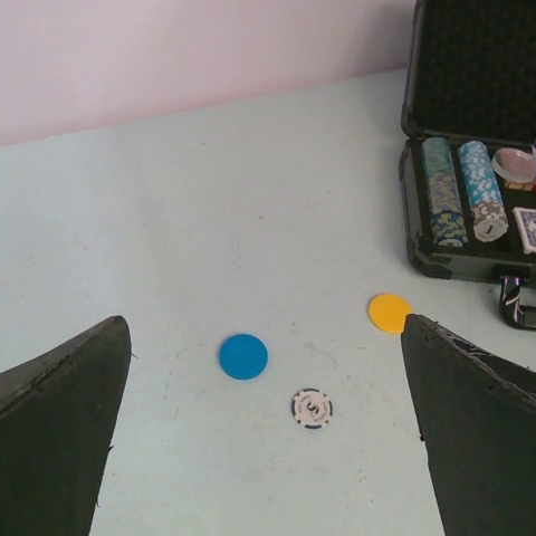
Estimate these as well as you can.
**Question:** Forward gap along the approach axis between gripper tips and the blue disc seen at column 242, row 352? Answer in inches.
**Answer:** The approach-axis offset between the TCP and the blue disc seen at column 242, row 352 is 6.7in.

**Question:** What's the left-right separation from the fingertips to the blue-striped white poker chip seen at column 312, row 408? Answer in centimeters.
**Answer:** The off-center distance of the blue-striped white poker chip seen at column 312, row 408 from the gripper centerline is 4.2cm right.

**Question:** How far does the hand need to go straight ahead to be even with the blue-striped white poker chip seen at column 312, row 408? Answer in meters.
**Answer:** The axial distance from the jaws to the blue-striped white poker chip seen at column 312, row 408 is 0.112m.

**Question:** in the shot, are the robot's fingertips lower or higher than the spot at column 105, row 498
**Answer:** In the shot, the robot's fingertips appear higher than the spot at column 105, row 498.

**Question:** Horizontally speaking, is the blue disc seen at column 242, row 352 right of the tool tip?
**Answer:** no

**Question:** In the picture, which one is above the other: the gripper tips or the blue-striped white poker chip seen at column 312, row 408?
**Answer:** In the picture, the gripper tips are above the blue-striped white poker chip seen at column 312, row 408.

